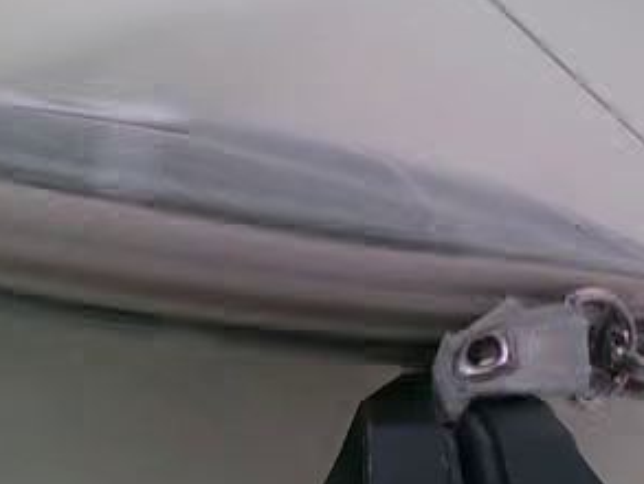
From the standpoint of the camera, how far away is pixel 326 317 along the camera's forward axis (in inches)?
3.32

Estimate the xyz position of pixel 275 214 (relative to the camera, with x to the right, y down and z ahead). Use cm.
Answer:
(-0.4, -0.3, 8.7)

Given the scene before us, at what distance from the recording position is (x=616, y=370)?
0.084m

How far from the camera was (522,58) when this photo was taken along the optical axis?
257mm

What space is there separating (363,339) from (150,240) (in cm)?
2.3

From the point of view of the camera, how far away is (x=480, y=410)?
0.246 feet

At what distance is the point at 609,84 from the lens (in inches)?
10.11

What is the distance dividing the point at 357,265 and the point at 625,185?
166 millimetres

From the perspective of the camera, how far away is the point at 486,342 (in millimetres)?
80

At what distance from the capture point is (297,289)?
0.084 meters

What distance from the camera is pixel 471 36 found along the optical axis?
25.9 centimetres

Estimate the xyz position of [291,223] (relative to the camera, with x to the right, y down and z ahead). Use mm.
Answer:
(-3, -2, 87)

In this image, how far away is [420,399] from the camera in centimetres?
7.8

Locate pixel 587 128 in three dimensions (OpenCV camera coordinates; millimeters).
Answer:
(74, -31, 242)
